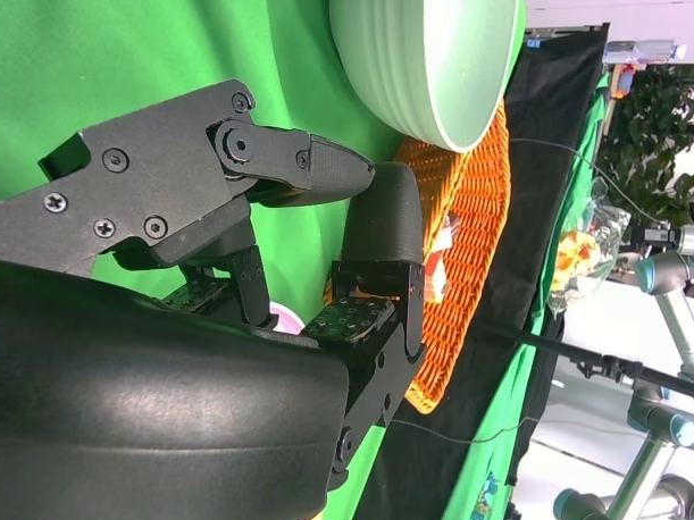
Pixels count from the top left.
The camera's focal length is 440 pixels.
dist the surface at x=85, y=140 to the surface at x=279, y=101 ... 21cm.
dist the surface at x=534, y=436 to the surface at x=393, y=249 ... 181cm.
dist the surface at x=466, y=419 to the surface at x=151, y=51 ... 83cm.
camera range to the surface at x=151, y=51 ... 20cm.
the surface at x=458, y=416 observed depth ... 85cm.
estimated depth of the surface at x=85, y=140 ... 9cm.
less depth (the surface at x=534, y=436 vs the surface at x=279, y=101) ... The surface at x=279, y=101.
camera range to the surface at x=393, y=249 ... 16cm.
